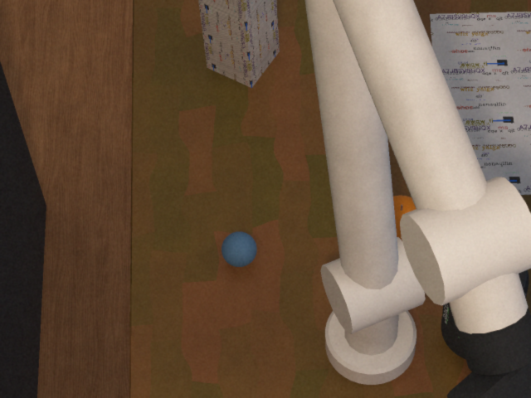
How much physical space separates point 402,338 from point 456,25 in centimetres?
50.4

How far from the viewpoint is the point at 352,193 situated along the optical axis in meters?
1.399

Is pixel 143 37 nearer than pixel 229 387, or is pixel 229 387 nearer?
pixel 229 387

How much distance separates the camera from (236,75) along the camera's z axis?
1.874 m

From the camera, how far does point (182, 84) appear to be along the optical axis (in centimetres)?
188.6

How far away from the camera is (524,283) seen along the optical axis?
5.035 feet

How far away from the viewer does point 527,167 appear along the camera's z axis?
178.7 cm

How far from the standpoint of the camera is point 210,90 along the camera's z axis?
1.878 m

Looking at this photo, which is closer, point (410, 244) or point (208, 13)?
point (410, 244)

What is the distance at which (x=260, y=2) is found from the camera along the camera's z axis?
1.780 meters

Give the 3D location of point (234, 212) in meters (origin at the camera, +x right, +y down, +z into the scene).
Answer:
(-0.039, 0.017, 1.770)

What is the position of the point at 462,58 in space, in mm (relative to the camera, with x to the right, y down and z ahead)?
(262, -187, 1888)

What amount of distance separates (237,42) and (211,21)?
0.137 feet

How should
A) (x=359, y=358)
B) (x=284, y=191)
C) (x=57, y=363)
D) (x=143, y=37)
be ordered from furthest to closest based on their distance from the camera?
(x=57, y=363) > (x=143, y=37) > (x=284, y=191) > (x=359, y=358)

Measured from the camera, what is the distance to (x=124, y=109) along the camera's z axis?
2.985 metres

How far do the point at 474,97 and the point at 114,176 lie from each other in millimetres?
1195

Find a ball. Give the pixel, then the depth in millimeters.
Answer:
(239, 249), 1694 millimeters

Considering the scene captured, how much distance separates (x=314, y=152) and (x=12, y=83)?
1.376 m
